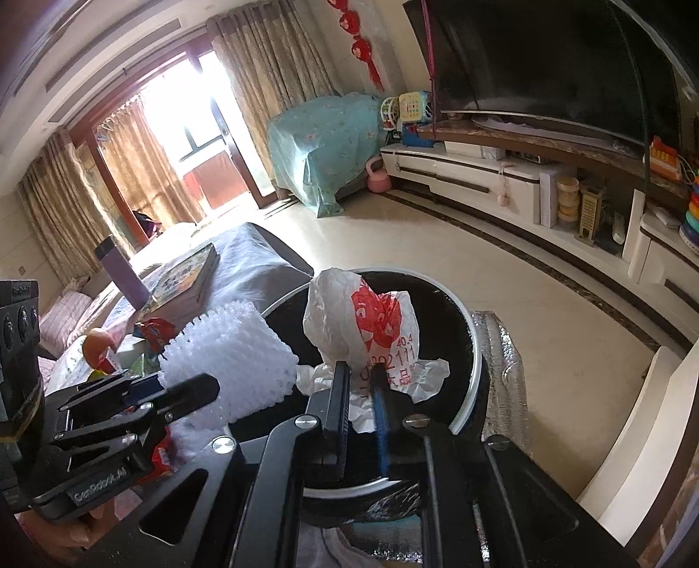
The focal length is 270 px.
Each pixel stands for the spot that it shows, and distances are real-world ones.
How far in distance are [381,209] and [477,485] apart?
1620 mm

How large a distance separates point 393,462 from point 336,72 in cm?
284.7

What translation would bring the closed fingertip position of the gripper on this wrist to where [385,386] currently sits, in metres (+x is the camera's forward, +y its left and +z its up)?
(-0.024, -0.011, 0.003)

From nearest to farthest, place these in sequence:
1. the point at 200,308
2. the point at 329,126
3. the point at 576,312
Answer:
the point at 200,308, the point at 576,312, the point at 329,126

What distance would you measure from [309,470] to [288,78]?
273.1cm

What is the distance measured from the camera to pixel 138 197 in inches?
99.62

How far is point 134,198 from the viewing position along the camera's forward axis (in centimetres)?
250.3

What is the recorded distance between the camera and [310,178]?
5.205ft

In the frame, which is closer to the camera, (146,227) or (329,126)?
(329,126)

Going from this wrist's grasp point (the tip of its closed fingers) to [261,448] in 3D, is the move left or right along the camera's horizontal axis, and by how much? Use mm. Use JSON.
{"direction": "left", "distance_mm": 30}

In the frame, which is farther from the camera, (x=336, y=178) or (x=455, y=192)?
(x=336, y=178)

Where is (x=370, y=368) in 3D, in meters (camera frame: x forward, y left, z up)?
(0.130, -0.007, -0.033)

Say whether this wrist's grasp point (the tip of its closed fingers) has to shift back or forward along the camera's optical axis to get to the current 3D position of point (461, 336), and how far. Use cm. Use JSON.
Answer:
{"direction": "forward", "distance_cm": 4.6}

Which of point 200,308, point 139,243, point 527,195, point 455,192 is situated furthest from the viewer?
point 139,243

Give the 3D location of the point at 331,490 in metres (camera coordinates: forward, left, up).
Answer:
(0.114, 0.012, -0.096)

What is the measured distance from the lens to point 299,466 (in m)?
0.06

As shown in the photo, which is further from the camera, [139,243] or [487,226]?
[139,243]

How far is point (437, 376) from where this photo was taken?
5.93 inches

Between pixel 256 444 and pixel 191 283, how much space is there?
0.39m

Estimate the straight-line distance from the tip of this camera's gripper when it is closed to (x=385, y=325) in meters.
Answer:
0.03

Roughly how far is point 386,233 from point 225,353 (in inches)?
49.67

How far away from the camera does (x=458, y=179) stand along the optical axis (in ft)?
3.60

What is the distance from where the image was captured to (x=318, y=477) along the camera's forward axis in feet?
0.22

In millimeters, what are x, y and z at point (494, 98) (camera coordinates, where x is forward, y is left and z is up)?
(819, -606, 893)

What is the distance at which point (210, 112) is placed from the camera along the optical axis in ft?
5.84

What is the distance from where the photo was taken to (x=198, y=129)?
259.4 centimetres

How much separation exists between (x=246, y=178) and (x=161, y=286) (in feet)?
7.55
